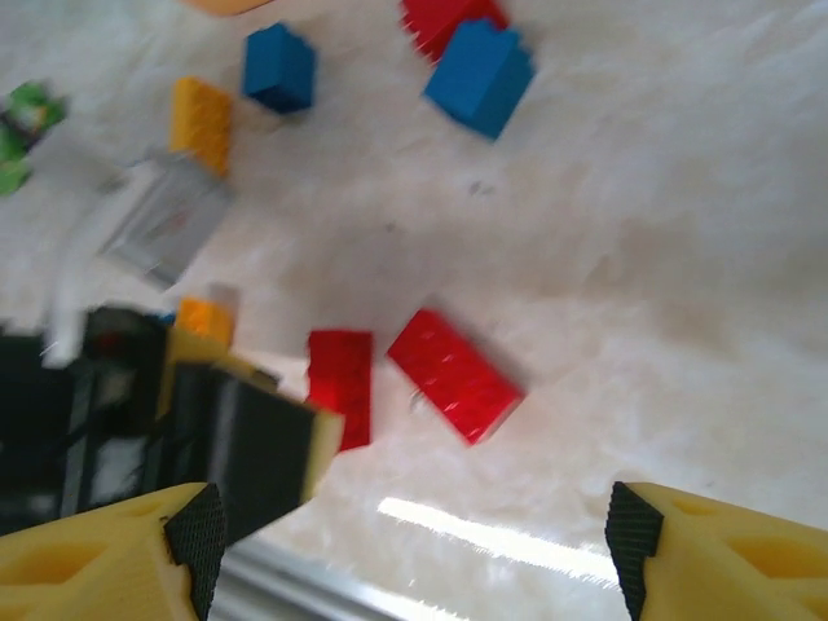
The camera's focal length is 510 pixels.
For the yellow brick at column 202, row 109 and the blue brick at column 481, row 78, whose distance to the camera is larger? Tell me briefly.
Looks like the yellow brick.

Tell me how wide the blue brick at column 481, row 78 is. Report lengths in centimetres. Tell me briefly.
The blue brick at column 481, row 78: about 4.3 centimetres.

